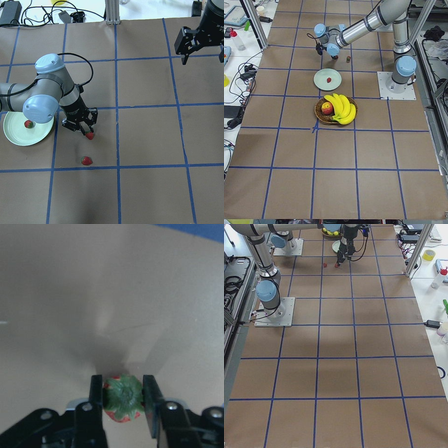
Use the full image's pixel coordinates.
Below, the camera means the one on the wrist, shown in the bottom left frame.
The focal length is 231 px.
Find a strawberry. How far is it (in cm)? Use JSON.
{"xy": [123, 396], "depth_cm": 14.9}
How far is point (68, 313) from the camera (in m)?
0.132
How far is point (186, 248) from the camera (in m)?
0.120
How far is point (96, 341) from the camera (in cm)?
14.6
